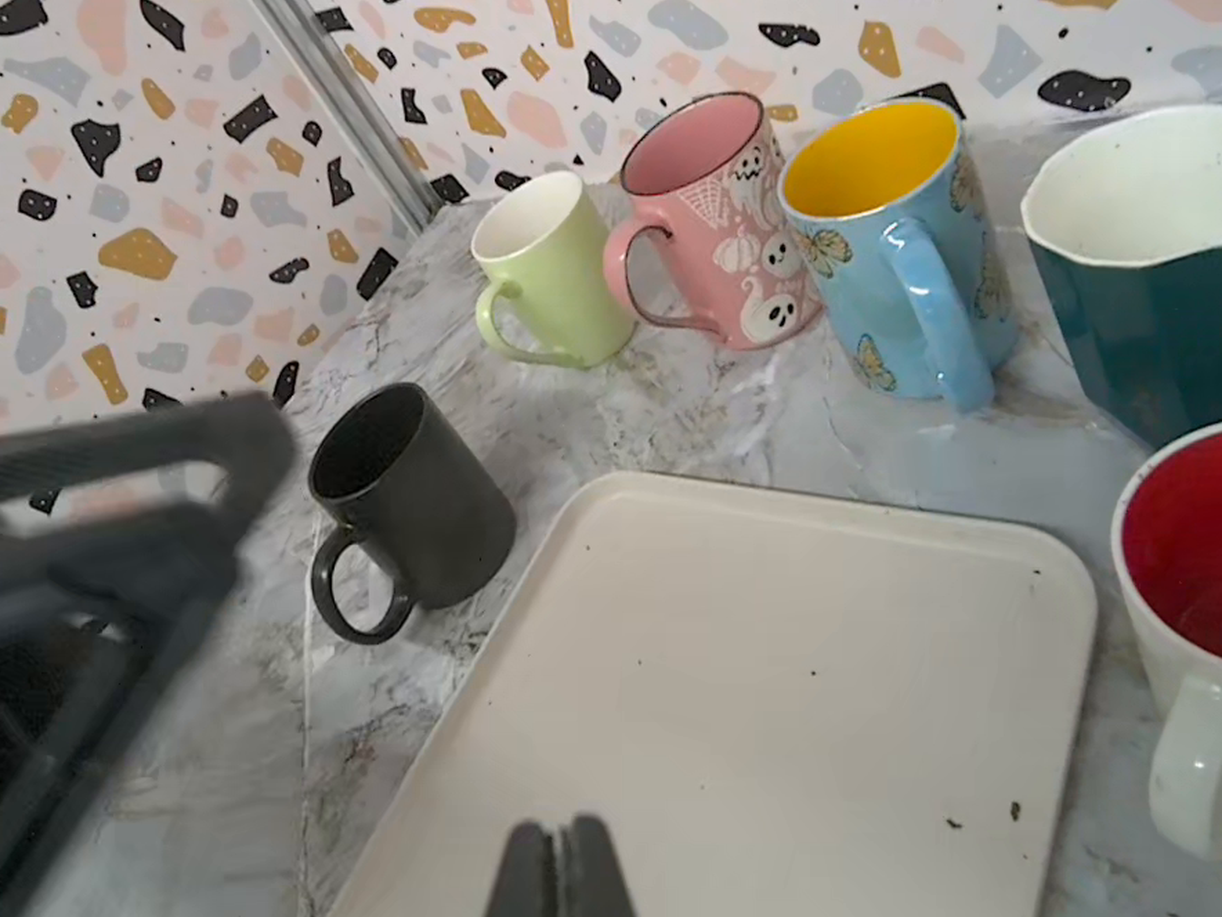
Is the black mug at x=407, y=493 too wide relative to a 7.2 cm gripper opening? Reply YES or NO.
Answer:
YES
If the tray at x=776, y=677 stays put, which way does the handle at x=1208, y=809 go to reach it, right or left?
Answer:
left
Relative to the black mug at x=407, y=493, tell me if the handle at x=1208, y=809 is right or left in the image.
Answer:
right
